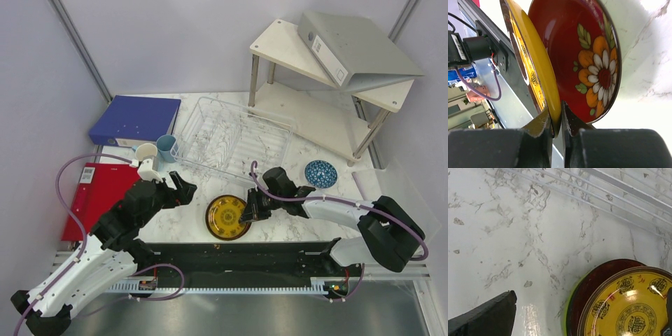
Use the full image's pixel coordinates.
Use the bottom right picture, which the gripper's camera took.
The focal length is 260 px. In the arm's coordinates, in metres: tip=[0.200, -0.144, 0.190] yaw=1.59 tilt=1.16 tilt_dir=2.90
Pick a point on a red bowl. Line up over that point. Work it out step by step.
Red bowl: at (574, 315)
Going straight down, the gripper lands at: (513, 308)
Error right in the picture ~ 0.064 m
Error up in the picture ~ -0.008 m
Picture right, in the arm's axes = (cos(yaw), sin(yaw)) = (cos(1.59), sin(1.59)) = (-0.019, 1.000)
Picture up, in the arm's axes = (-sin(yaw), cos(yaw)) = (-1.000, -0.019)
Move = error right * picture right + error up * picture up = 0.064 * (-0.019, 1.000) + (-0.008) * (-1.000, -0.019) = (0.007, 0.064) m
New position = tip + move = (0.200, -0.144) + (0.007, 0.064) = (0.207, -0.080) m
Length of the move = sqrt(0.007**2 + 0.064**2) = 0.064 m
Lined up to begin with (within 0.02 m)? 0.064 >= 0.02, so no
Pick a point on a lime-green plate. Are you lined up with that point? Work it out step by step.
Lime-green plate: at (566, 334)
Going straight down, the gripper lands at: (513, 308)
Error right in the picture ~ 0.061 m
Error up in the picture ~ -0.030 m
Picture right, in the arm's axes = (cos(yaw), sin(yaw)) = (cos(1.59), sin(1.59)) = (-0.019, 1.000)
Picture up, in the arm's axes = (-sin(yaw), cos(yaw)) = (-1.000, -0.019)
Move = error right * picture right + error up * picture up = 0.061 * (-0.019, 1.000) + (-0.030) * (-1.000, -0.019) = (0.029, 0.062) m
New position = tip + move = (0.200, -0.144) + (0.029, 0.062) = (0.229, -0.082) m
Length of the move = sqrt(0.029**2 + 0.062**2) = 0.068 m
Lined up (within 0.02 m)? 0.068 >= 0.02, so no
